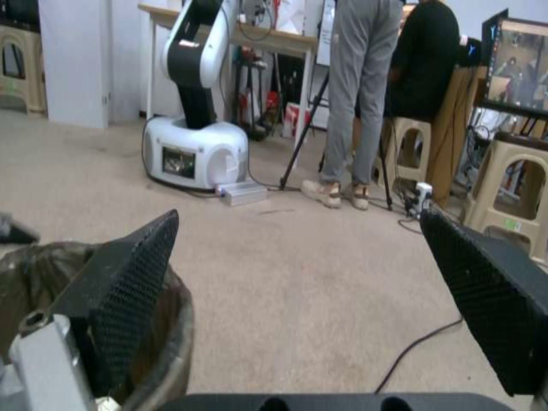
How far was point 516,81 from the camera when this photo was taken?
141.4cm

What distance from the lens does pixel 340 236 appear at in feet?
3.916

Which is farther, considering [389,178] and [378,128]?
[389,178]

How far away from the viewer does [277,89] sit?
3.118 m

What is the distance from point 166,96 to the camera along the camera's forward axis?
86.12 inches

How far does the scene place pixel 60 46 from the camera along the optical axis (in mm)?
1639

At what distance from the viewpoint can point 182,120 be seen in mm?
1297

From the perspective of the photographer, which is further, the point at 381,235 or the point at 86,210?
the point at 381,235

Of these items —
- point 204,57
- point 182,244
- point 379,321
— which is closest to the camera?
point 379,321

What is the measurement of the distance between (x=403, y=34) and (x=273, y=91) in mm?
1655

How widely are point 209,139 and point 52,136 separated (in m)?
1.043

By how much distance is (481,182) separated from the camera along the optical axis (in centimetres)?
155.9

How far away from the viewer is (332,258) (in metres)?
1.021

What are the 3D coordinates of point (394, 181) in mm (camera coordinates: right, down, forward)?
(838, -134, 1952)

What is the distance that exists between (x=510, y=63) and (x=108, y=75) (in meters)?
2.364

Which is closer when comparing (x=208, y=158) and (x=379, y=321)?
(x=379, y=321)

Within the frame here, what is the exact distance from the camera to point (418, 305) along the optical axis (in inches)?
34.56

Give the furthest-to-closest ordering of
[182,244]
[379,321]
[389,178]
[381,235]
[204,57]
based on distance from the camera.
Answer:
[389,178] > [381,235] > [204,57] > [182,244] > [379,321]

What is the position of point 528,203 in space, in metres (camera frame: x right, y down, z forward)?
(1.309, -0.012, 1.419)

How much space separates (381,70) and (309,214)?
639 mm

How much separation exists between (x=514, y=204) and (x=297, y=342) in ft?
4.849

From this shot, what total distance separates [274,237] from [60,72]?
161.3 centimetres

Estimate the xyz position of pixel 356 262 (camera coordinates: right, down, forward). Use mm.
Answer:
(302, 157, 1030)
